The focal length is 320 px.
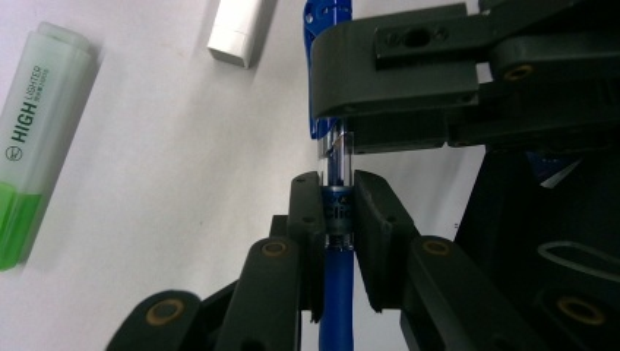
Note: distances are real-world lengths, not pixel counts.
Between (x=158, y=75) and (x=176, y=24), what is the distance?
0.029 metres

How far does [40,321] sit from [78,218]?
5.6 centimetres

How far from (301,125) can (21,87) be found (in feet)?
0.443

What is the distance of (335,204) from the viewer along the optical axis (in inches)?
3.46

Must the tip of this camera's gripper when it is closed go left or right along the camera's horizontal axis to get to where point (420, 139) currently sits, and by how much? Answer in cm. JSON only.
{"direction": "right", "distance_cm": 2.2}

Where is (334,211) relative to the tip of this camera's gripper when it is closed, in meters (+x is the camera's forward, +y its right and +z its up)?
(-0.025, -0.003, -0.002)

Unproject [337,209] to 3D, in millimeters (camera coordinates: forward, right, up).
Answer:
(88, 8, -9)

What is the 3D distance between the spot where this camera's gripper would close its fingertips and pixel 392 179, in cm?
8.3

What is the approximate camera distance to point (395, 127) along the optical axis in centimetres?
9.2

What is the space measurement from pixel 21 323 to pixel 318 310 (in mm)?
179

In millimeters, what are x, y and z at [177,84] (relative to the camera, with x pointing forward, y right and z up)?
(170, -71, 49)

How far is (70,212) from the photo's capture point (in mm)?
164

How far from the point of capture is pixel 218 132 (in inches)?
6.83

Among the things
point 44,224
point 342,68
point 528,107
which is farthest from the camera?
point 44,224

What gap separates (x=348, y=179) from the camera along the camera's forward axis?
88 millimetres

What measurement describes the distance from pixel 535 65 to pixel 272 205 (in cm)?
13.7

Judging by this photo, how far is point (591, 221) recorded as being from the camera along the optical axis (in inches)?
7.74

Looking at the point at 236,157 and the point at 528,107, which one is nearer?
the point at 528,107

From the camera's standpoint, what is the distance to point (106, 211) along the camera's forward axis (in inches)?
6.56

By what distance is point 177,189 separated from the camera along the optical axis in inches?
6.74

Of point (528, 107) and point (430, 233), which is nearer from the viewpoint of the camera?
point (528, 107)

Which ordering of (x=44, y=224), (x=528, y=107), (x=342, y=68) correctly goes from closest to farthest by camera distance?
(x=342, y=68) → (x=528, y=107) → (x=44, y=224)

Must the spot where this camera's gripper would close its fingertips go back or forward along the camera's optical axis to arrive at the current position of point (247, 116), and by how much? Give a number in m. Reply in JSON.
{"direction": "forward", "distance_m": 0.062}

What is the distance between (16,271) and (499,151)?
229mm

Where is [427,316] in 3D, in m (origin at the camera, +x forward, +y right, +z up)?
(0.061, 0.023, -0.027)

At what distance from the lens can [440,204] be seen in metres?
0.191
